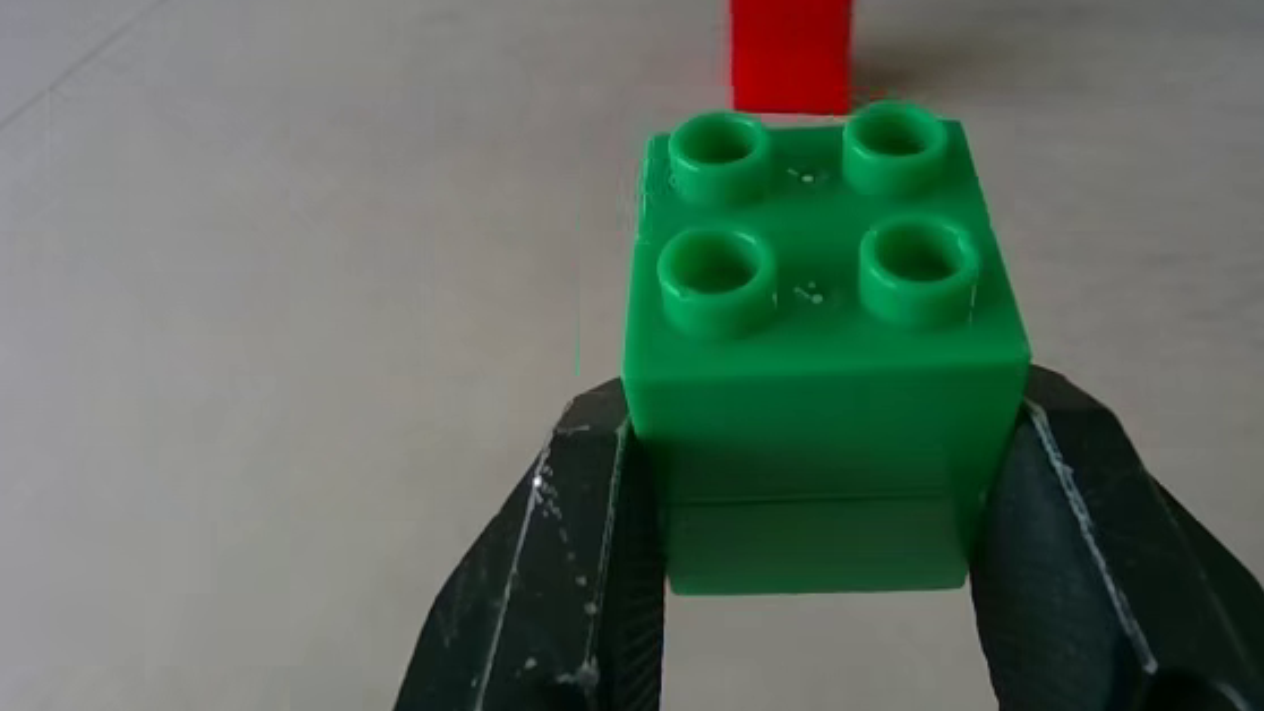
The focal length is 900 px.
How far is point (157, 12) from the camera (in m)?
0.299
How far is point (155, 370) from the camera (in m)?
0.180
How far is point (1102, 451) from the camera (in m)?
0.071
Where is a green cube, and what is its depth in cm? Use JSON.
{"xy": [827, 340], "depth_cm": 7.3}
